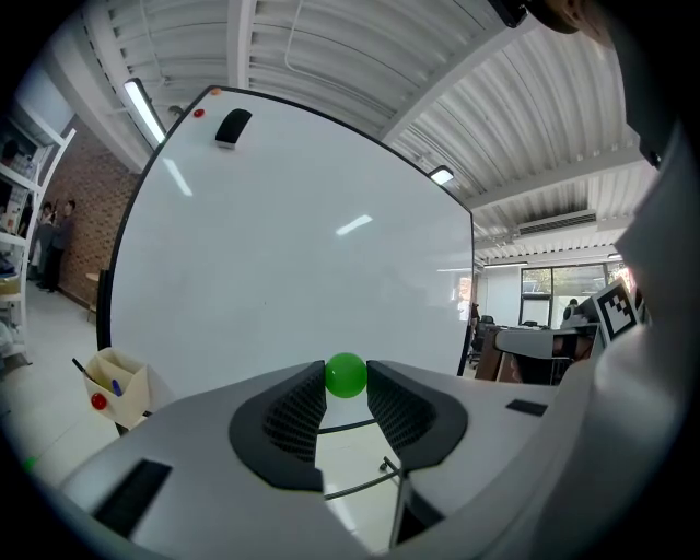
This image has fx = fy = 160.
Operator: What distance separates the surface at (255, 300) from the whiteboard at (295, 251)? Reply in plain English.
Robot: The distance is about 13 cm.
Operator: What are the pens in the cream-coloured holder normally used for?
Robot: They are used for writing or drawing.
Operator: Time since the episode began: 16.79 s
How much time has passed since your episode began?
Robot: 16.79 seconds
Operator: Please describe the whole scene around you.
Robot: My gripper is holding a green ball in front of a large, mostly blank whiteboard with an eraser and red round pieces near its upper left corner. A cream-coloured holder with pens sits at the board's lower left, and people stand near a brick wall further back. To the right are desks, chairs and windows under a white corrugated ceiling.
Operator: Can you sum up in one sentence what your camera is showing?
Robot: A gripper holds a small green ball between its two dark fingers in front of a big whiteboard in a bright indoor room.
